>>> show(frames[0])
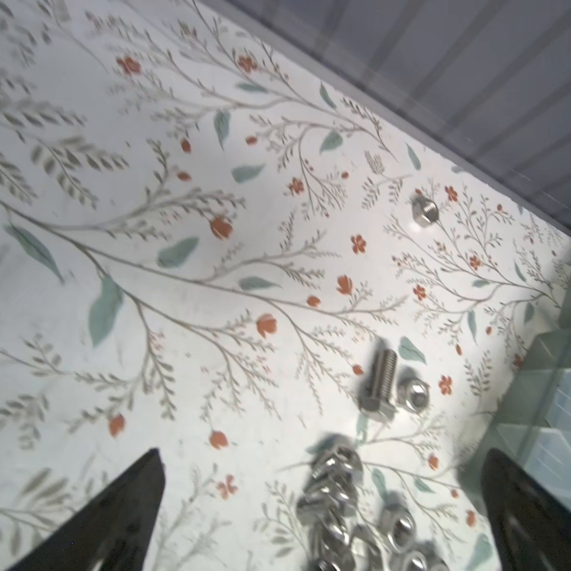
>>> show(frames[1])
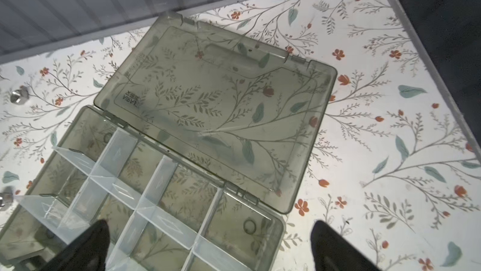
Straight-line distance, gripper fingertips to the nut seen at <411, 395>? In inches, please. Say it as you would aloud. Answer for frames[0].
Seven inches.
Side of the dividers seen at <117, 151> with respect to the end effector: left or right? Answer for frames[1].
Left.
